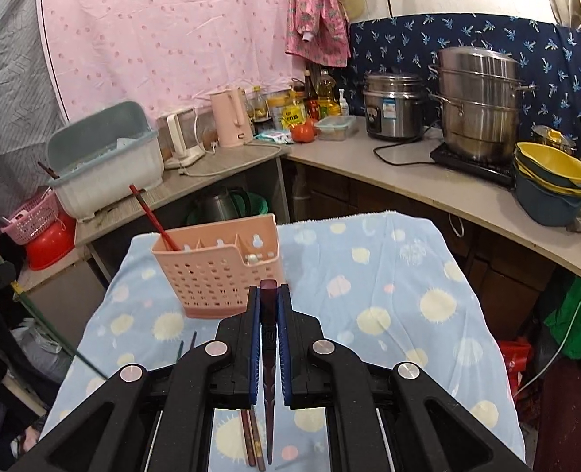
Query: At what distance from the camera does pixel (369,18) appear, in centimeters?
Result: 102.7 centimeters.
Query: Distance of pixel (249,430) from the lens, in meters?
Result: 0.276 meters.
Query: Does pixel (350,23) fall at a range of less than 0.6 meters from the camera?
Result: No.
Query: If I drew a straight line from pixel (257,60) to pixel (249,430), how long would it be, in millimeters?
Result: 1415 millimeters.
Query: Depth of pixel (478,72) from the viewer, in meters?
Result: 0.485 meters.
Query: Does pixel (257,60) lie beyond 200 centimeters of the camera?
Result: No.
